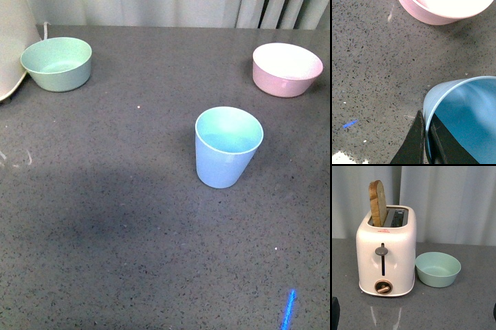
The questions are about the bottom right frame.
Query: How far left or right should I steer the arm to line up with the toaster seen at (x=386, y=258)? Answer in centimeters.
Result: For the toaster seen at (x=386, y=258): 3.0 cm to the left.
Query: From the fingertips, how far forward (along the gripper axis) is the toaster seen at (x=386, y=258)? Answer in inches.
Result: The toaster seen at (x=386, y=258): 10.4 in.
